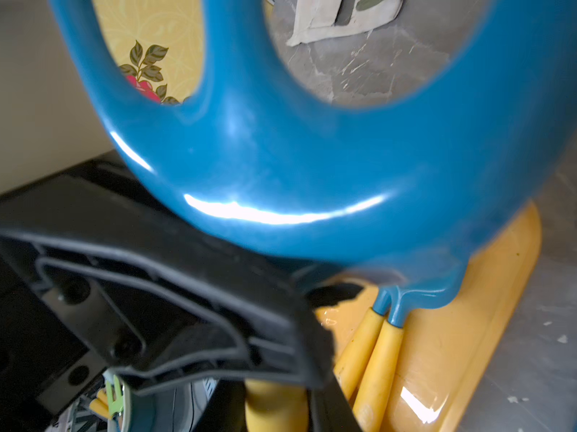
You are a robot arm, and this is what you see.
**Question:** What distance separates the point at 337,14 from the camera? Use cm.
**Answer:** approximately 39.7 cm

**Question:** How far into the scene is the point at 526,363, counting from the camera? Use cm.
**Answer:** approximately 17.7 cm

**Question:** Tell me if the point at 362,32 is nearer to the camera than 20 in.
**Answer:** yes

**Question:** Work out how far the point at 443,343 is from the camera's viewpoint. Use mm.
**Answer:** approximately 210 mm

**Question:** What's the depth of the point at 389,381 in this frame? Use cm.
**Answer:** approximately 21.8 cm

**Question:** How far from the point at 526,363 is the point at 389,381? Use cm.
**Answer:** approximately 9.4 cm

